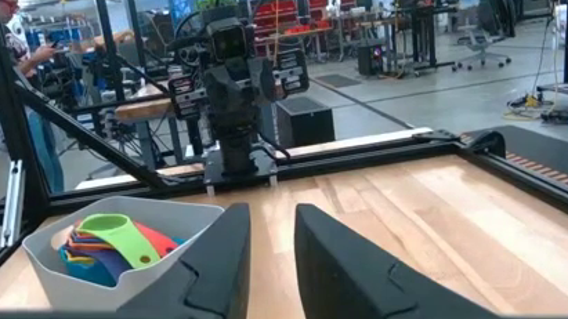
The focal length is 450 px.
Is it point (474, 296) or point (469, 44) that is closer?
point (474, 296)

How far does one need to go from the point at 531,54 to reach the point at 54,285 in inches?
247.36

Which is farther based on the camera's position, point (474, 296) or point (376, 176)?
point (376, 176)

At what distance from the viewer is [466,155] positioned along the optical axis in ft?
2.52

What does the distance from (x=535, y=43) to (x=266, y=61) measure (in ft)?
20.50

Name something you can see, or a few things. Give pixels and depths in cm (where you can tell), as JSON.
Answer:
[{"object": "person", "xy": [11, 10]}, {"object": "basket", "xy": [123, 258], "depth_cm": 41.9}]

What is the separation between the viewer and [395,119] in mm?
4231

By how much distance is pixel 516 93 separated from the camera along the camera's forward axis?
15.571 feet

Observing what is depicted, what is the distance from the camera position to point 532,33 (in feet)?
19.79

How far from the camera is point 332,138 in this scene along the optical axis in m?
2.76

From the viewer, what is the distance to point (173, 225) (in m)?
0.51

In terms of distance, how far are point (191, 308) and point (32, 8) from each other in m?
5.30

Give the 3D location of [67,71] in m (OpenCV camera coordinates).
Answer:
(-1.122, -0.458, 2.197)

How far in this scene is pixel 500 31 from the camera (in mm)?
5674

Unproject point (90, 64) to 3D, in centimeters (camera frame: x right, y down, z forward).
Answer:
(-114.7, -56.6, 253.7)

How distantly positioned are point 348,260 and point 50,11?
5295 millimetres

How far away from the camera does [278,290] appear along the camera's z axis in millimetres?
462

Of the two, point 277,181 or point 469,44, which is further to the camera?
point 469,44
